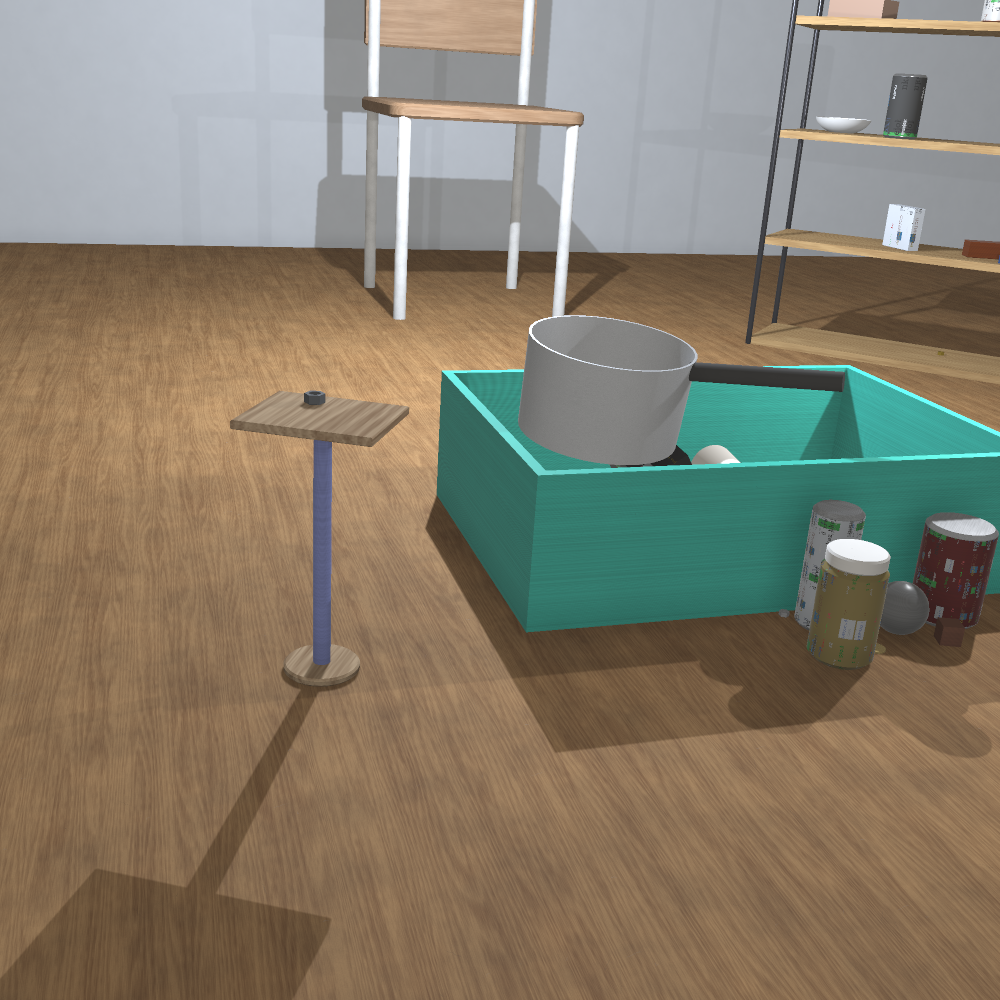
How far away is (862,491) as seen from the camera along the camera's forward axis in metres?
1.204

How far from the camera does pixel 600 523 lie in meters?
1.127

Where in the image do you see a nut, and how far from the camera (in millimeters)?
(314, 397), 986 millimeters

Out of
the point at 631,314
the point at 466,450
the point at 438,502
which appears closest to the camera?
the point at 466,450

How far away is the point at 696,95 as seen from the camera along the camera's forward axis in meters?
3.612

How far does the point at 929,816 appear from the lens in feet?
2.934

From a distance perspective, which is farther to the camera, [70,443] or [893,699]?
[70,443]

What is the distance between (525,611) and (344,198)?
2542 mm

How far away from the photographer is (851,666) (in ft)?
3.630

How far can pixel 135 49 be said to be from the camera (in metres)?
3.117

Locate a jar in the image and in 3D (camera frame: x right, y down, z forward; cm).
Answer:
(849,604), at (33.6, 10.1, 108.4)

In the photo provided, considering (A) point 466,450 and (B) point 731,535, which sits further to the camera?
(A) point 466,450

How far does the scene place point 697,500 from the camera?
3.772 feet

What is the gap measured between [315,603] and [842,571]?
0.501 metres

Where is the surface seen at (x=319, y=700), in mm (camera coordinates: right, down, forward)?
(-161, 178, 1003)

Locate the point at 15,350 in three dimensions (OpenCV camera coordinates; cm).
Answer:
(-89.4, -27.6, 208.1)

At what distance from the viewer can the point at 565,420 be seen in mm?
1278

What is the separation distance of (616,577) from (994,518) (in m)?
0.455

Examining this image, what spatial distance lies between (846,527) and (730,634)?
161 mm
